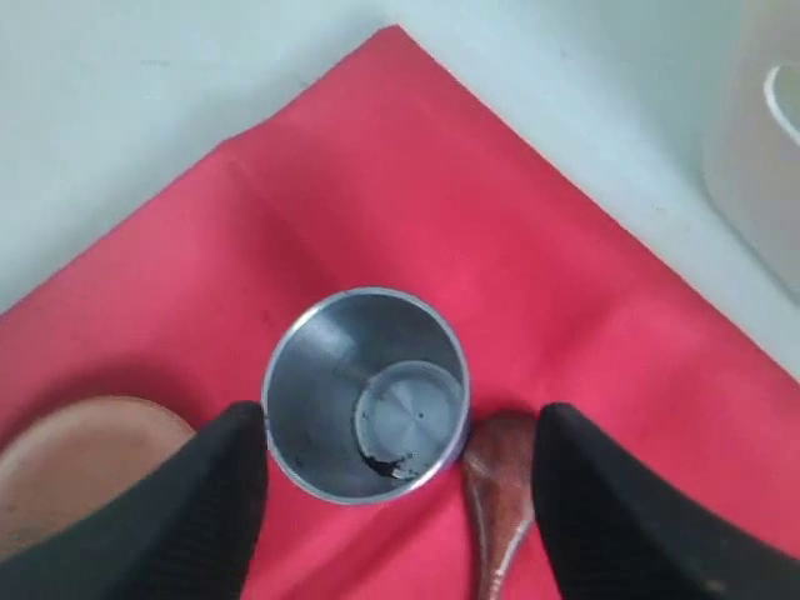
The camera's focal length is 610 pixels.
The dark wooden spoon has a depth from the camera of 10.6 inches.
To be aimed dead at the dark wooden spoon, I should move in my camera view down.
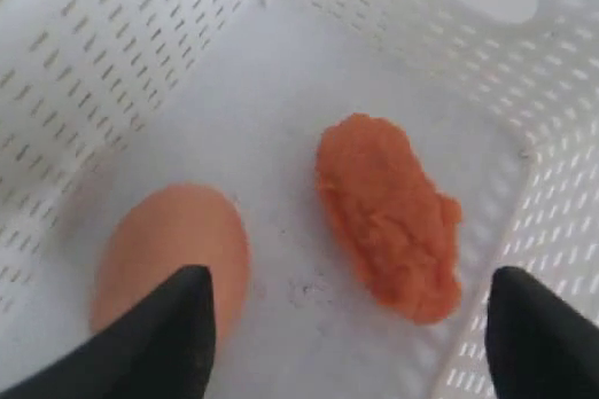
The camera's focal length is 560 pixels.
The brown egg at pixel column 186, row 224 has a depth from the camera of 6.5 inches.
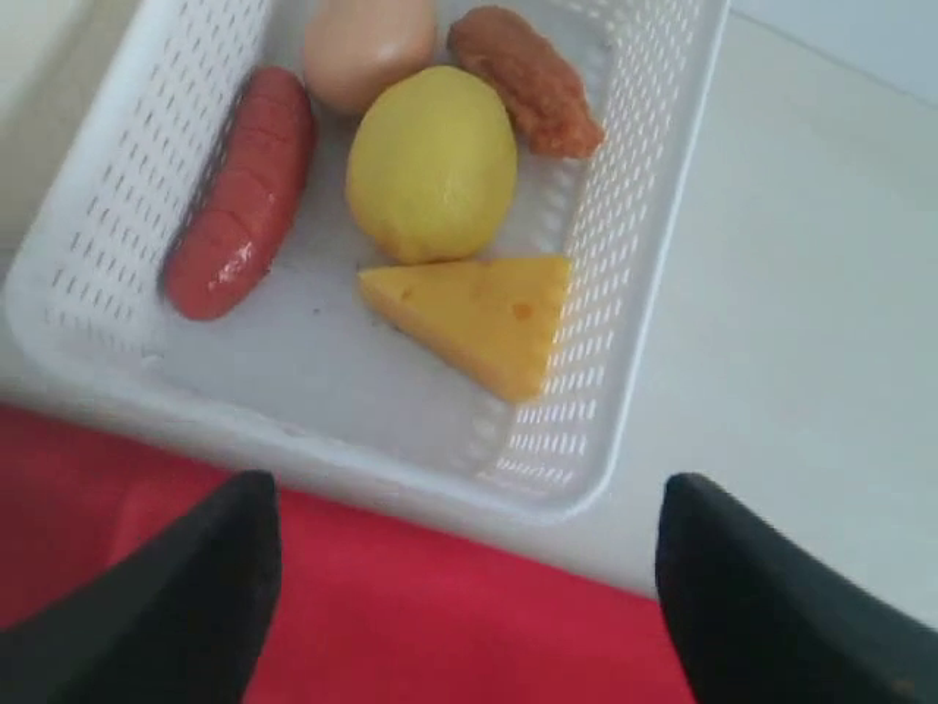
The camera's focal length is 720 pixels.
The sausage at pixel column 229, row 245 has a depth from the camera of 9.2 inches.
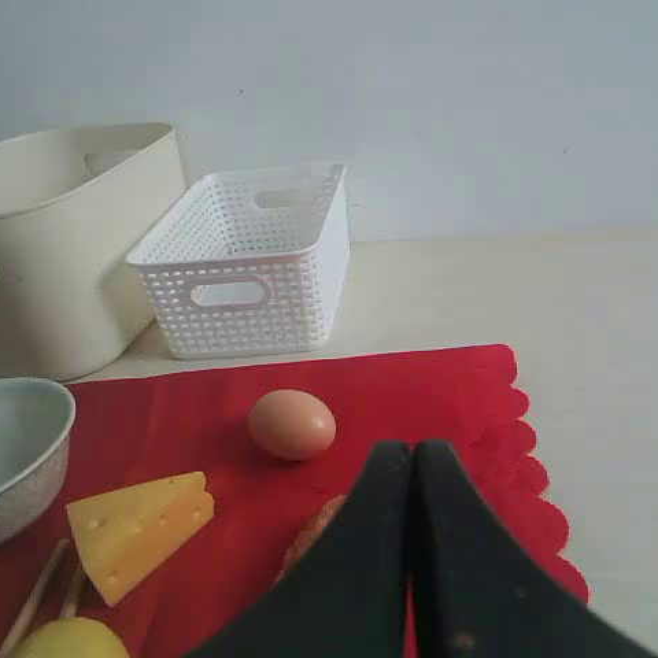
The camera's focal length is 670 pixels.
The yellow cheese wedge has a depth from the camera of 13.4 inches.
